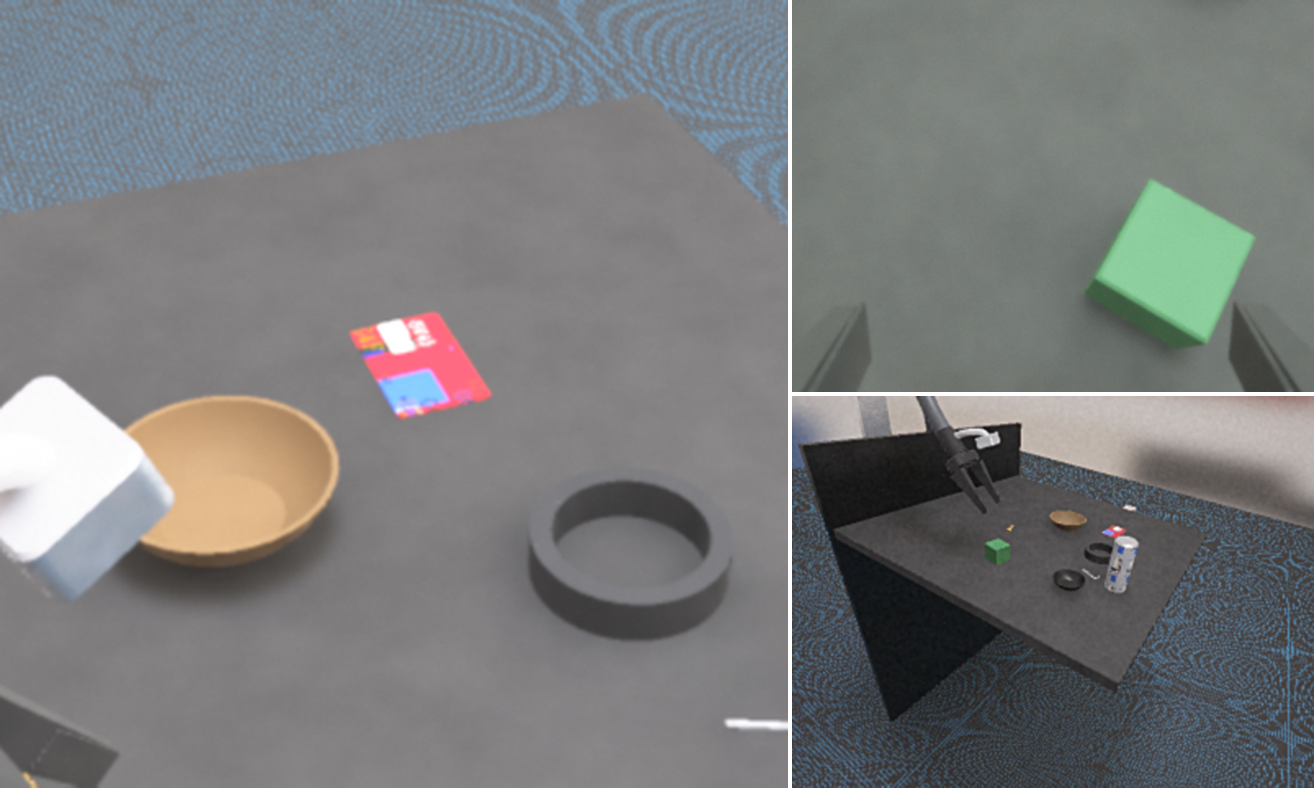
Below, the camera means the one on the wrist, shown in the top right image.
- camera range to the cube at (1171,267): 8.8 in.
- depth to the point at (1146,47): 12.0 in.
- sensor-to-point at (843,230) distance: 10.5 in.
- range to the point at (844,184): 10.8 in.
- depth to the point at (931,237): 10.6 in.
